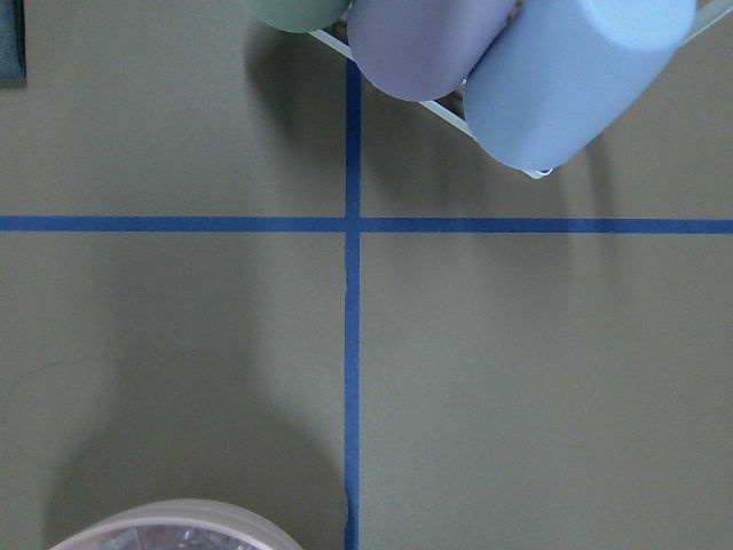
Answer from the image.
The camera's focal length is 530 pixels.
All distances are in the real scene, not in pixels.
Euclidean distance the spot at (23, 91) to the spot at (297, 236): 202 mm
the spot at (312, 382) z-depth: 357 mm
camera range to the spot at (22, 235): 345 mm
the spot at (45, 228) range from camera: 346 mm
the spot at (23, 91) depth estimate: 345 mm
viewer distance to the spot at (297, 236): 356 mm
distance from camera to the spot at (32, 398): 346 mm
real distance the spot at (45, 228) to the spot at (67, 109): 79 mm
